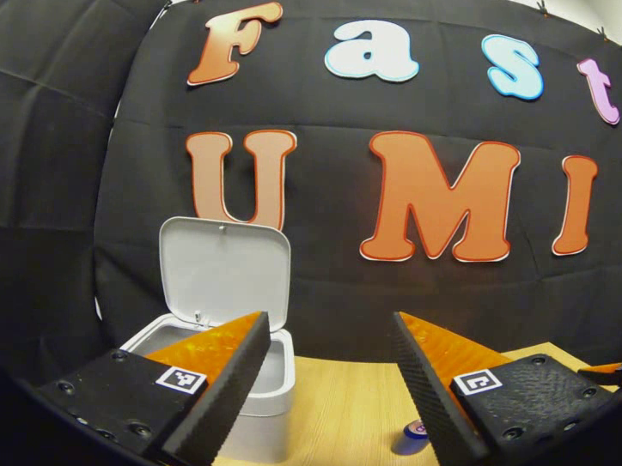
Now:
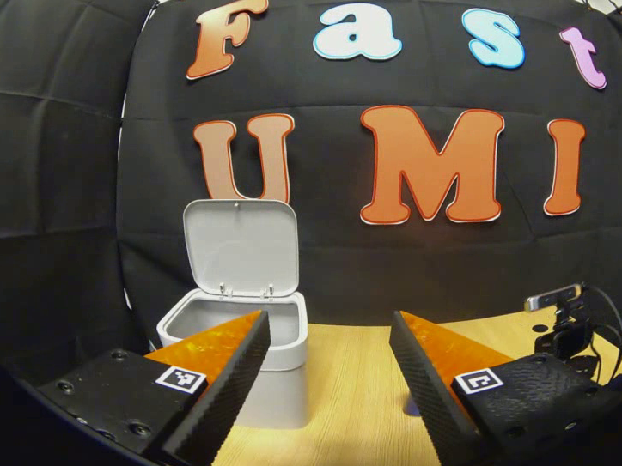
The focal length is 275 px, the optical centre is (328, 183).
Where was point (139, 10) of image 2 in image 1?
[150, 8]
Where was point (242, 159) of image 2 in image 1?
[235, 176]
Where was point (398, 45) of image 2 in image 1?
[414, 67]
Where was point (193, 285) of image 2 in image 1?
[165, 309]
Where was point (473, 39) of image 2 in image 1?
[492, 67]
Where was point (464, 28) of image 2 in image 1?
[483, 54]
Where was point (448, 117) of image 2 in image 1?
[463, 148]
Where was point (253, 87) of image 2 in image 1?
[256, 100]
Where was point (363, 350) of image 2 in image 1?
[350, 387]
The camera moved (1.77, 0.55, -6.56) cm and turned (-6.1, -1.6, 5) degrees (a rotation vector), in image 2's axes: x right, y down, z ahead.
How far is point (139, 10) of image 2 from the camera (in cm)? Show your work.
Match in image 1: (150, 8)
Lens distortion: too large to triangulate
Estimated depth ≈ 71.3 cm
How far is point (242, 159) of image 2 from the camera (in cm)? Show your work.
Match in image 1: (235, 176)
Lens distortion: small
Corrected for the turn = (235, 176) rotated by (6.1, 1.6, -5) degrees = (241, 155)
Parallax in y = 155 - 159 = -4 px, too small to triangulate
Estimated depth ≈ 76.7 cm
